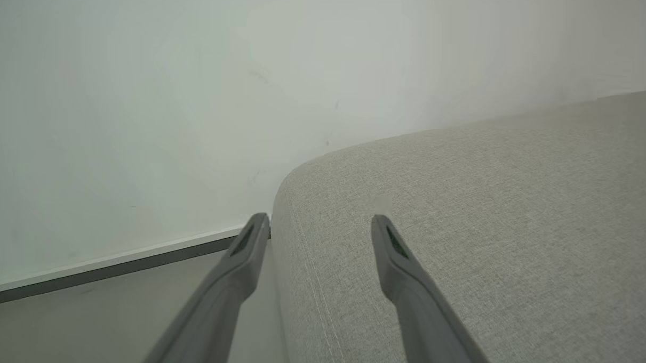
[request] What's the range from the camera to the wall located at (142, 98) (mm)?
[reply] Approximately 508 mm
[request] What's the distance to the surface at (325, 215) from the camera position (mm)?
[reply] Approximately 281 mm
[request] Estimate the true distance between the surface at (601, 55) and the wall located at (142, 98). (Unit: mm)
[reply] Approximately 1188 mm
[request] From the camera's point of view, is the surface at (601, 55) or the surface at (100, 333) farther away?
[reply] The surface at (601, 55)
[request] Between the surface at (237, 48) and the surface at (443, 85), which is further from where the shot was taken?
[reply] The surface at (443, 85)
[request] Where along the depth axis is the surface at (213, 176), counting from the camera (mm)?
[reply] Approximately 618 mm
[request] How far off is the surface at (100, 333) from the surface at (213, 176) (mm)?
[reply] Approximately 426 mm
[request] How far away from the viewer does the surface at (380, 85) sit (mm)?
[reply] Approximately 619 mm
